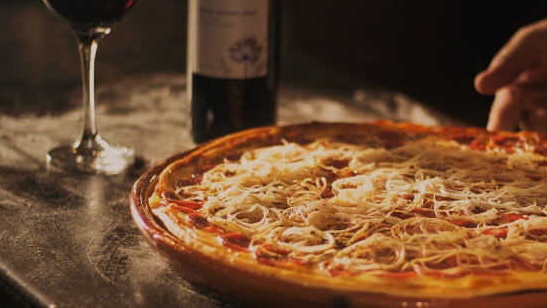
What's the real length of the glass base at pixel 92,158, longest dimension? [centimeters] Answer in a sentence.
Judging from the image, the glass base at pixel 92,158 is about 6.8 cm long.
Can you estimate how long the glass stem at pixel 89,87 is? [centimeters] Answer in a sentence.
The actual length of the glass stem at pixel 89,87 is close to 8.7 cm.
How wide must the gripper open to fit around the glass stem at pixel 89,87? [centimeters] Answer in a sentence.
The glass stem at pixel 89,87 is approximately 0.8 cm in width.
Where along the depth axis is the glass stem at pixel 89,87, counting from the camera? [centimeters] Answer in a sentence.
The glass stem at pixel 89,87 has a depth from the camera of 91.5 cm.
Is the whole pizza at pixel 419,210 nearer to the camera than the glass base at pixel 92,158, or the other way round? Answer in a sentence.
Between the whole pizza at pixel 419,210 and the glass base at pixel 92,158, the nearer to the camera turns out to be the whole pizza.
